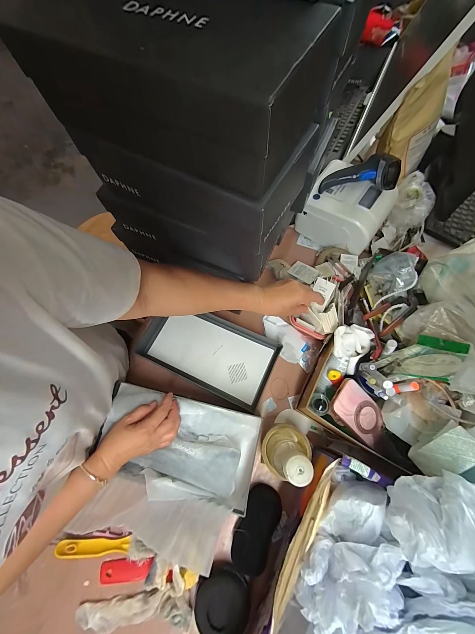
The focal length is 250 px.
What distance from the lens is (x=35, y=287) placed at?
0.182 m

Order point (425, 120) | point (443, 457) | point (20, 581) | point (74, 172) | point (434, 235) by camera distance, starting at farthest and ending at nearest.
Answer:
point (74, 172)
point (434, 235)
point (425, 120)
point (20, 581)
point (443, 457)

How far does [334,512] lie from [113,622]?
0.432 meters

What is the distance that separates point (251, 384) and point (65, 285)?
1.428ft

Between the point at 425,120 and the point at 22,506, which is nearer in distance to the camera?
the point at 22,506

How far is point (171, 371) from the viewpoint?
1.875 ft

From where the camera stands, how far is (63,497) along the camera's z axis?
0.353 m

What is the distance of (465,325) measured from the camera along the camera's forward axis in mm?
413

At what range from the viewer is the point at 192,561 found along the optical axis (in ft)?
1.042

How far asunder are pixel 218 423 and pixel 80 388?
27.7 centimetres

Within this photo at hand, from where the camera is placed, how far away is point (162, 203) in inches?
14.36

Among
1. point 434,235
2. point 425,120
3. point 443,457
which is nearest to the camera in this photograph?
point 443,457

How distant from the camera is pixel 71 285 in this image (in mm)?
207

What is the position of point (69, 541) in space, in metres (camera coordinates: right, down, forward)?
(-0.311, 0.414, 0.456)

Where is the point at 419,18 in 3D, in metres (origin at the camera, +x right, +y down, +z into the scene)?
(0.579, -0.951, 0.786)

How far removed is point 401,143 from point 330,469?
0.728 m

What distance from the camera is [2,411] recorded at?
0.185 meters

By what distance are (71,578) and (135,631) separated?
0.469 ft

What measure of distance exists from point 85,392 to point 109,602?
44.1cm

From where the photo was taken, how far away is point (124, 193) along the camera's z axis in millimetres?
394

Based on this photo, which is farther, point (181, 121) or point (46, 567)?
point (46, 567)

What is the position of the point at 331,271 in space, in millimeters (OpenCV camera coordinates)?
(231, -111, 606)

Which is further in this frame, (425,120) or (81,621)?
(425,120)
